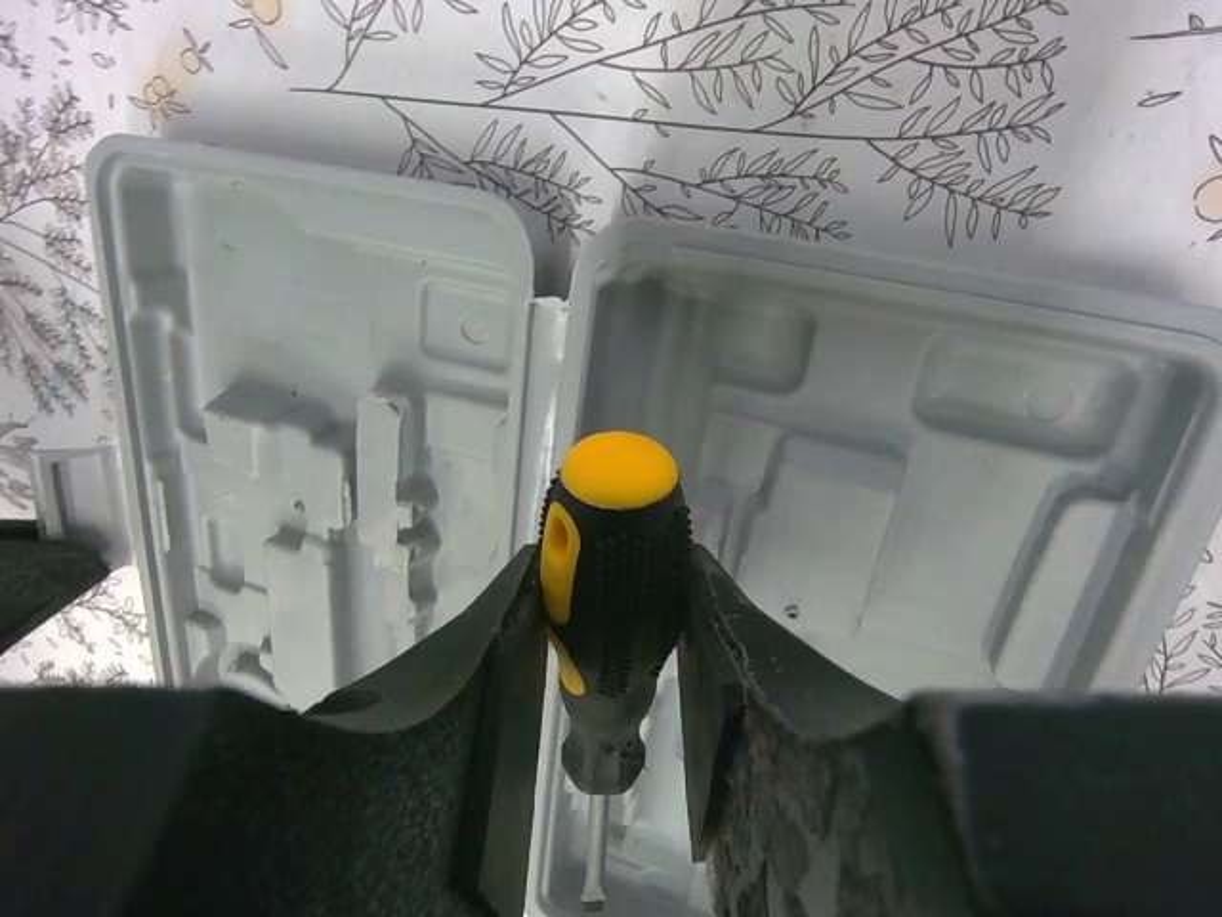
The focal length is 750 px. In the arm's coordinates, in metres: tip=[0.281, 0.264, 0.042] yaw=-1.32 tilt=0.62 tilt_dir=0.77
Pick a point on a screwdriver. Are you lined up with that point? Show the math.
Screwdriver: pixel (617, 524)
Going straight down, the gripper lands at: (614, 560)
Offset right in the image ≈ 0.010 m
Offset up in the image ≈ 0.020 m
Image right, in the arm's axes = (cos(yaw), sin(yaw)) = (cos(-1.32), sin(-1.32)) = (0.248, -0.969)
Image up, in the arm's axes = (-sin(yaw), cos(yaw)) = (0.969, 0.248)
Move = offset right × image right + offset up × image up = 0.010 × (0.248, -0.969) + 0.020 × (0.969, 0.248) = (0.022, -0.005) m
Goal = tip + move = (0.281, 0.264) + (0.022, -0.005) = (0.303, 0.259) m
Distance to move = √(0.022² + (-0.005)²) = 0.023 m
Lined up (within 0.02 m)? 0.023 ≥ 0.02, so no
